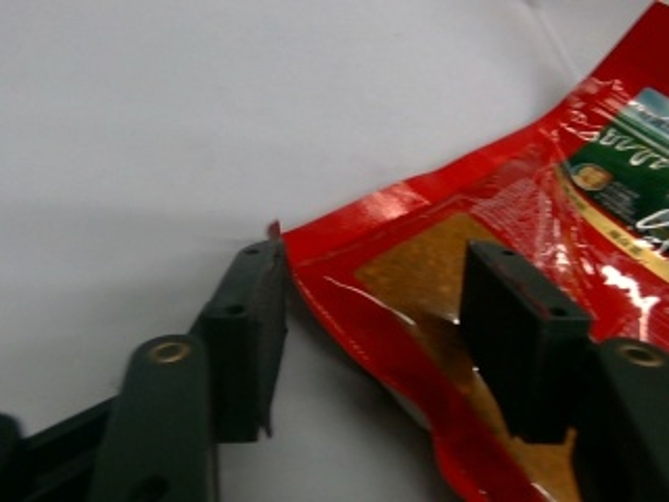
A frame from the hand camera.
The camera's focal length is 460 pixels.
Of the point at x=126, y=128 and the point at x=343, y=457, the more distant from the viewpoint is the point at x=126, y=128.
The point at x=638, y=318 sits 16.9 centimeters from the camera.
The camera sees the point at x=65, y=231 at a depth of 12.7 centimeters.
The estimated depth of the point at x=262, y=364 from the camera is 7.9 centimeters.
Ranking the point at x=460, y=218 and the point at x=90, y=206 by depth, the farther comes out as the point at x=460, y=218.
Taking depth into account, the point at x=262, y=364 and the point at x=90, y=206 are 9.1 centimeters apart.
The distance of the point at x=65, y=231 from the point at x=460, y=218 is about 13.0 centimeters.
